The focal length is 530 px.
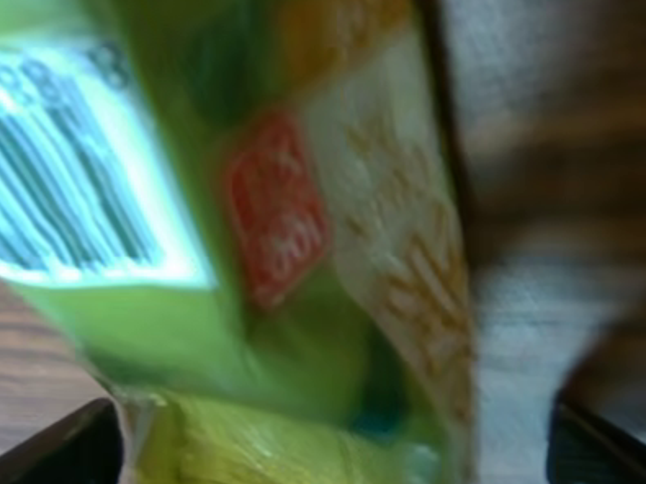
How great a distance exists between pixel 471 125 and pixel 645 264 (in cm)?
3.3

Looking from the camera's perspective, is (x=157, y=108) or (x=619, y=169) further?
(x=619, y=169)

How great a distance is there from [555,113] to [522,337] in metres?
0.039

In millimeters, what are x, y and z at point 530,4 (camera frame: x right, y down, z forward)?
(27, -30, 67)

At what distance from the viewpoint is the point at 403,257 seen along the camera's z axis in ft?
0.238

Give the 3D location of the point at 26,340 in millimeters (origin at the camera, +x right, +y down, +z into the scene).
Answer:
(-82, 28, 149)

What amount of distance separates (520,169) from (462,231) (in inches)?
0.54

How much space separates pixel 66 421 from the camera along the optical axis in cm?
8.3

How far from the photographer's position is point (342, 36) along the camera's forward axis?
0.061 m

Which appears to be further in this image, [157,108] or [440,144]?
[440,144]

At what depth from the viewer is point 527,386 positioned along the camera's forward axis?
0.094 metres

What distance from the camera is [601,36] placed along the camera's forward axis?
0.065m

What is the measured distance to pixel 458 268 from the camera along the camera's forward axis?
8.5 cm

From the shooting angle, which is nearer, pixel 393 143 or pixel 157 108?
pixel 157 108

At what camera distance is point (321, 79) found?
59 millimetres

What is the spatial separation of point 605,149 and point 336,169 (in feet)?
0.126

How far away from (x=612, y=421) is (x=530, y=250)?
0.036 metres

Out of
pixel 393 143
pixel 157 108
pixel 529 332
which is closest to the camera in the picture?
pixel 157 108

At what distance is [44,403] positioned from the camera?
0.162 meters

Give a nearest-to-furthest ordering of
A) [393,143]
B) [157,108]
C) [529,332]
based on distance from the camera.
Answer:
1. [157,108]
2. [393,143]
3. [529,332]

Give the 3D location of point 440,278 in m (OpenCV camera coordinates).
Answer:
(0.018, 0.006, 0.080)

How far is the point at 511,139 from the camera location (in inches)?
2.97

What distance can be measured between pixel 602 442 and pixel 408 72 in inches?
2.33
